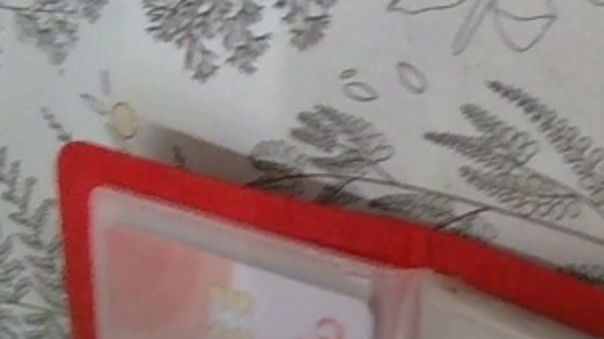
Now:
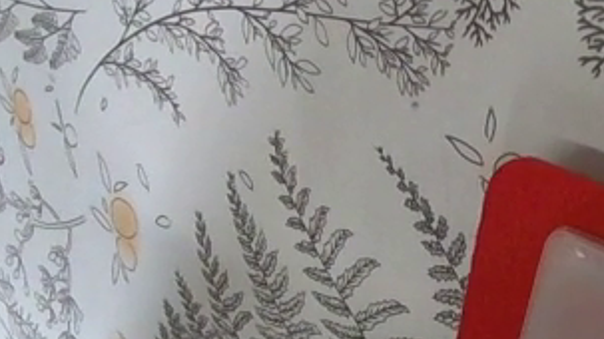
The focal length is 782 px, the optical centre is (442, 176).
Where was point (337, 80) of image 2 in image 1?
[12, 57]
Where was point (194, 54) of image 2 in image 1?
out of view
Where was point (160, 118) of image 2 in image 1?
out of view
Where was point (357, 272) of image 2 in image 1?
[44, 211]
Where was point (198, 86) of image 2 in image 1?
out of view
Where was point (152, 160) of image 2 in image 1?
out of view
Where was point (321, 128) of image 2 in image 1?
[7, 96]
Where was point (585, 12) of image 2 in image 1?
out of view
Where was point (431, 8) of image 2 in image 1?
out of view
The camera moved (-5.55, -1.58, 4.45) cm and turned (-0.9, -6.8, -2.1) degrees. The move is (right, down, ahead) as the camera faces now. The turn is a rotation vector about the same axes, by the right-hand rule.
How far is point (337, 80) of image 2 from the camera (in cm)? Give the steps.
Same point in image 1: (12, 57)
Lens distortion: small
Corrected for the turn = (12, 57) rotated by (0.9, 6.8, 2.1) degrees = (130, 38)
Parallax in x = 130 − 337 = -207 px
Pixels from centre = 130 − 442 = -312 px
Depth = (focal length × move right − pixels from centre × move ahead) / parallax = (782 × (-5.55) − (-312) × 4.45) / (-207) = (-4340.1 − (-1388.4)) / (-207) = -2951.7 / (-207) = 14.3 cm
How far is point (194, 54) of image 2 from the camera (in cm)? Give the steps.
Same point in image 1: out of view, so can't triangulate
Depth ≈ 16.5 cm
